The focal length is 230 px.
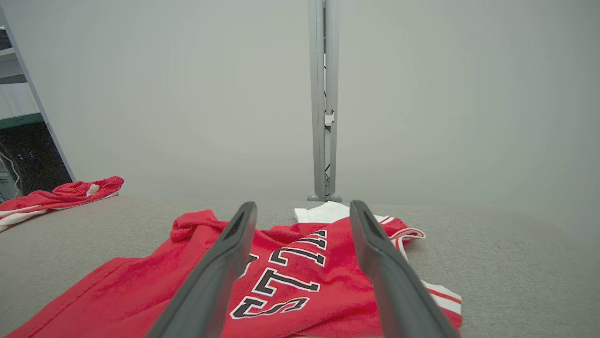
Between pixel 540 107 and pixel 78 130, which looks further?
pixel 78 130

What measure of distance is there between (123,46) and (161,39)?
0.436 ft

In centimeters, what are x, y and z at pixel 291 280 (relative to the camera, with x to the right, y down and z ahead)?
(-0.9, 9.2, 22.8)

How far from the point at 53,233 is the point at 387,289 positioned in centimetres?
54.4

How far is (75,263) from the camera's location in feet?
0.976

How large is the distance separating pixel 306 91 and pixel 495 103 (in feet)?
1.562

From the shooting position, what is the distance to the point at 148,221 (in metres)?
0.392

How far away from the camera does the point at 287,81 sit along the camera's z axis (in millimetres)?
622

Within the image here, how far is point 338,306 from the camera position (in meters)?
0.196

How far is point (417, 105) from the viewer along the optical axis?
0.593m

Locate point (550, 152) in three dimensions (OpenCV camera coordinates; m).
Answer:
(0.653, -0.092, 0.573)

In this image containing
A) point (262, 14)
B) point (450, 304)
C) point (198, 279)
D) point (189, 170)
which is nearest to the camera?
point (198, 279)

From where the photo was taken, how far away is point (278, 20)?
1.852 ft

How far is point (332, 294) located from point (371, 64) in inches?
22.28

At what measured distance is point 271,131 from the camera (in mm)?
687

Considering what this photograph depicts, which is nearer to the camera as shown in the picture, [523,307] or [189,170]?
[523,307]

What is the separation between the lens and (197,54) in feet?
2.062

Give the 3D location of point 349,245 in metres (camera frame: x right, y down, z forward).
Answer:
(0.059, 0.068, 0.272)

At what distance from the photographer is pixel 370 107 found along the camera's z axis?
619mm

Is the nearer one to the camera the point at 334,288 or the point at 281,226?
the point at 334,288

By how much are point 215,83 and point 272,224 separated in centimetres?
49.6

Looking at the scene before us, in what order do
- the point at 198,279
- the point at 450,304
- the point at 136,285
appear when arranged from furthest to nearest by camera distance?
the point at 136,285 > the point at 450,304 > the point at 198,279

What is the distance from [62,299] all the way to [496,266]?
0.481 meters
